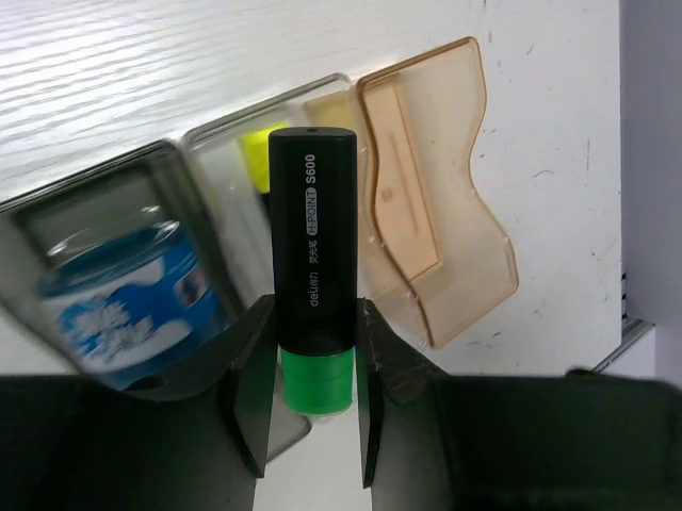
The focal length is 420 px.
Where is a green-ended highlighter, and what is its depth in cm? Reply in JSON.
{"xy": [313, 160], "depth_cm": 10.9}
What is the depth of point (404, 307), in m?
0.319
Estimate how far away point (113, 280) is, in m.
0.155
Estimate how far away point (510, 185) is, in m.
0.347
